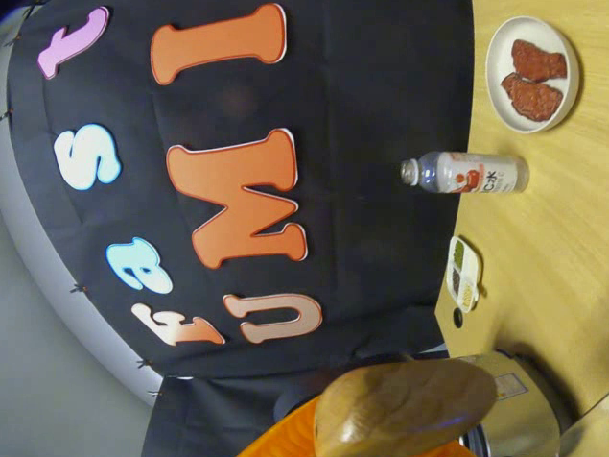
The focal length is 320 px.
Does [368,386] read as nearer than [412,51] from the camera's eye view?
Yes

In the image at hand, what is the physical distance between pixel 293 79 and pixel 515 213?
511 millimetres

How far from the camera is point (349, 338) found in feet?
3.212

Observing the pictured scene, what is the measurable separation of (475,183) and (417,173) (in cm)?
8.6

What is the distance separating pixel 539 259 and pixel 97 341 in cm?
178.5

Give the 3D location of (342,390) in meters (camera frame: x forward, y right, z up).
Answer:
(0.085, 0.011, -0.058)

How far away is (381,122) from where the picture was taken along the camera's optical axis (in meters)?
0.603

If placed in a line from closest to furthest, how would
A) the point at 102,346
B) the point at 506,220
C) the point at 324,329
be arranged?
the point at 506,220, the point at 324,329, the point at 102,346

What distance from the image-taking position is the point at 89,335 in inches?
48.21

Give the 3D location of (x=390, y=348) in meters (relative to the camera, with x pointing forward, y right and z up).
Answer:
(1.015, 0.306, -0.497)

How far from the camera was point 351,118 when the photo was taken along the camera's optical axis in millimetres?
605

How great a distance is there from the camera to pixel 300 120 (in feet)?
2.019

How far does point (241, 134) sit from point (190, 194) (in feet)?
0.675

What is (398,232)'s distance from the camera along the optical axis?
753 millimetres

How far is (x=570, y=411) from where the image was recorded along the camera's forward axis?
233 mm

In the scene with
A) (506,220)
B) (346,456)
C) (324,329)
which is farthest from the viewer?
(324,329)

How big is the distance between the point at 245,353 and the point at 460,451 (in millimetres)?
1115

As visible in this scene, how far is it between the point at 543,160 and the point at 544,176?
0.026 metres

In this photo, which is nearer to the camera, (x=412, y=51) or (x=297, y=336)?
(x=412, y=51)

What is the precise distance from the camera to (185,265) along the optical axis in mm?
831

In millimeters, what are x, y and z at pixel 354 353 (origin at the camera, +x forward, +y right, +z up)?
(1025, 172, -514)

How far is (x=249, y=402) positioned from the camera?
3.716 ft

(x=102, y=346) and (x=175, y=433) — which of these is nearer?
(x=175, y=433)
